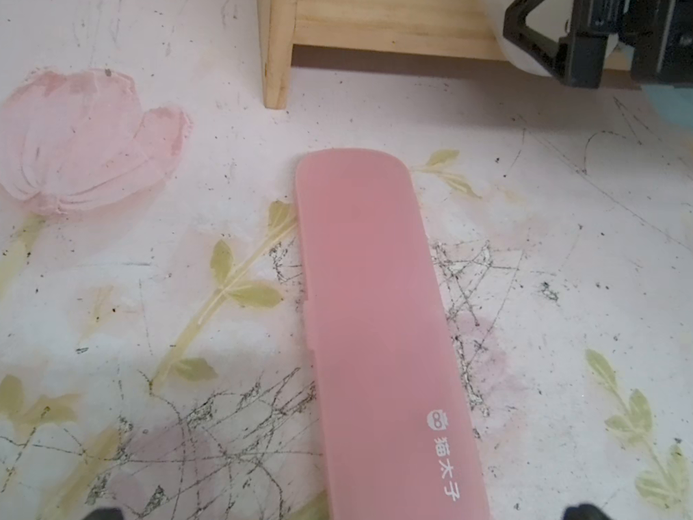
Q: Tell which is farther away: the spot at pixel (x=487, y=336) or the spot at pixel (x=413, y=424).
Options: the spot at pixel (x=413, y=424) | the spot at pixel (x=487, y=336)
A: the spot at pixel (x=487, y=336)
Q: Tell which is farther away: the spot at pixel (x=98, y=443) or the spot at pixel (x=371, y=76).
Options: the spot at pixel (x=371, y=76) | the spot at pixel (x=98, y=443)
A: the spot at pixel (x=371, y=76)
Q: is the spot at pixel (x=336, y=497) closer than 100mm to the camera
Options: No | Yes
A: No
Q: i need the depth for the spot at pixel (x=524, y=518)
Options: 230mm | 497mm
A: 230mm
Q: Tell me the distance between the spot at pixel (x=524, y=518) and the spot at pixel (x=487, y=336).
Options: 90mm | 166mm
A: 90mm
